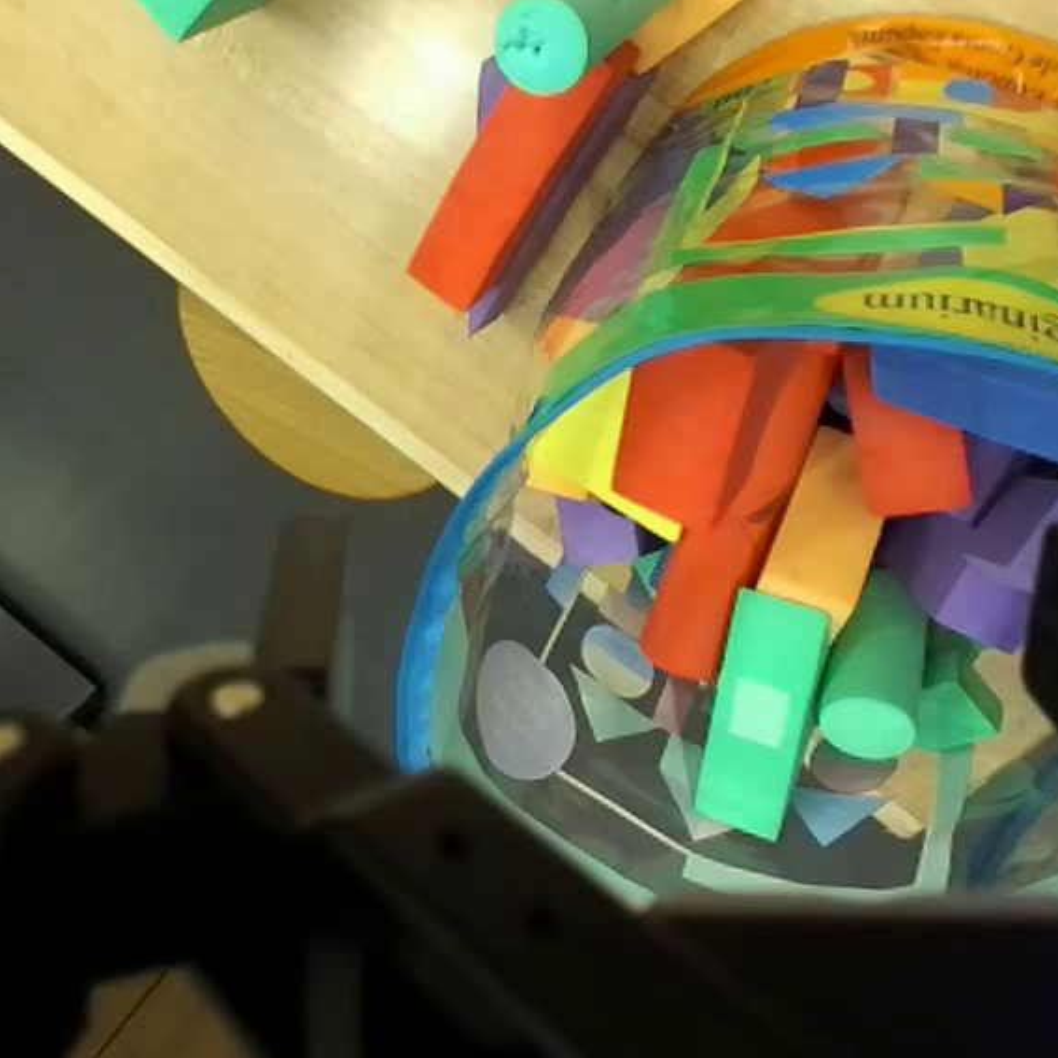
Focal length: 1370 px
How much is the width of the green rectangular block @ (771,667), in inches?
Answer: Roughly 1.5 inches
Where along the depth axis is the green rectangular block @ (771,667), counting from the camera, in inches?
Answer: Roughly 22.0 inches
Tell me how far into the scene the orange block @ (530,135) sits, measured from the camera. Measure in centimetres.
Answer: Roughly 59.9 centimetres
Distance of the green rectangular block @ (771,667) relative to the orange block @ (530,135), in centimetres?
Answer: Roughly 24.9 centimetres
